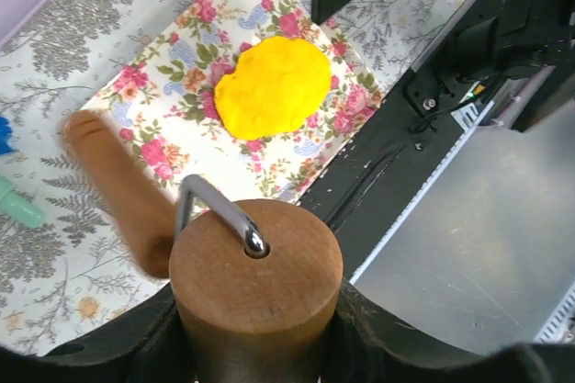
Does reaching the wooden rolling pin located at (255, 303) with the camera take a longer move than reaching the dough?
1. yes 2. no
2
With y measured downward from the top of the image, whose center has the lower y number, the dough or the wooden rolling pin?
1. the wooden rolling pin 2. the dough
2
